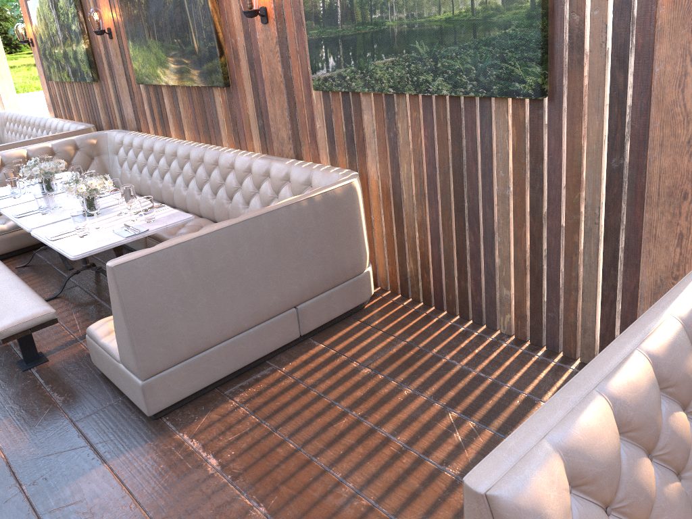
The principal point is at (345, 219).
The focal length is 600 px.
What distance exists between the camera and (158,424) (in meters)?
2.95

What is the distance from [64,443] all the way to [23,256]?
316cm

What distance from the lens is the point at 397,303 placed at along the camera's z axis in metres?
3.89

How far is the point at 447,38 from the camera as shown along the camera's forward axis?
118 inches

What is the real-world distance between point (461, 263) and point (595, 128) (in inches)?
45.3

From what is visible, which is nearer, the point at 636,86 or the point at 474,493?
the point at 474,493

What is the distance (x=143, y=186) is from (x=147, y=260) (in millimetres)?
3272

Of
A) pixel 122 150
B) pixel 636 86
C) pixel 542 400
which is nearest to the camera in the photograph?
pixel 636 86

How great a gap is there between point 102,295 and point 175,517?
2477 millimetres

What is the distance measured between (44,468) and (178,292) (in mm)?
977

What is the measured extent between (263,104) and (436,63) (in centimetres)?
177

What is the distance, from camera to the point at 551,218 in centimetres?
294

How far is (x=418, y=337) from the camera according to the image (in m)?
3.46

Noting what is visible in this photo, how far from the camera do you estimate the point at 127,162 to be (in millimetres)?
6113

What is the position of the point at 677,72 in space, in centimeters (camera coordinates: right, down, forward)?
(129, -57, 233)

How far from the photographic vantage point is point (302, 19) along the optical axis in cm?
388

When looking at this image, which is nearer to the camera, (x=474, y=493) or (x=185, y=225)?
(x=474, y=493)

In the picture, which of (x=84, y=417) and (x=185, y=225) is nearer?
(x=84, y=417)

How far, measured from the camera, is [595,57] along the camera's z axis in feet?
8.37

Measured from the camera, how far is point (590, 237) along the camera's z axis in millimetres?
2817

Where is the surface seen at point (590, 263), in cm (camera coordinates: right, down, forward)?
(117, 21, 286)

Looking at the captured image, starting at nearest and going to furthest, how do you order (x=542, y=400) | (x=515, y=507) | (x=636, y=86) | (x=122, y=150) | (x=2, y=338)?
(x=515, y=507) < (x=636, y=86) < (x=542, y=400) < (x=2, y=338) < (x=122, y=150)

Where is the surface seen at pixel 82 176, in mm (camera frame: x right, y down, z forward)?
(-2004, -328, 4552)
